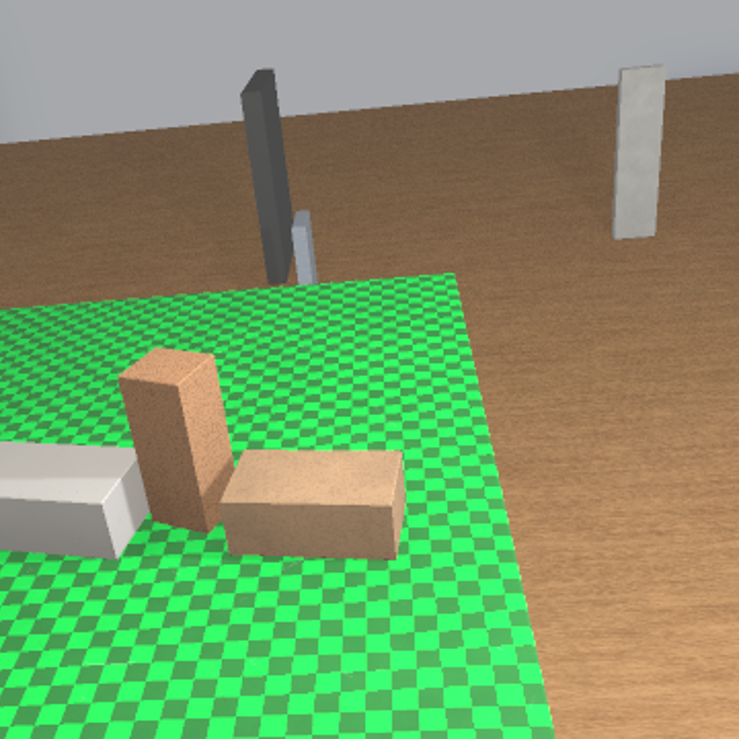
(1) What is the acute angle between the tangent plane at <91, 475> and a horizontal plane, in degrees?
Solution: roughly 0 degrees
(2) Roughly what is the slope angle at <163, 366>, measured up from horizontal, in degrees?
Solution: roughly 0 degrees
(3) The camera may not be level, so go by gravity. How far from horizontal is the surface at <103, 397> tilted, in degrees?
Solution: roughly 0 degrees
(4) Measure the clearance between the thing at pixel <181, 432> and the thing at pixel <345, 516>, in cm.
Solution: roughly 0.9 centimetres
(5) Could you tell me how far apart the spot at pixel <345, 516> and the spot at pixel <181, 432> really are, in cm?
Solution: roughly 11.8 centimetres
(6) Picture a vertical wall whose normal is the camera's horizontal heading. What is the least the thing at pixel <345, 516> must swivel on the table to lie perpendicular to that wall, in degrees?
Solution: roughly 80 degrees
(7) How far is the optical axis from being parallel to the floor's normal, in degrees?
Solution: roughly 62 degrees
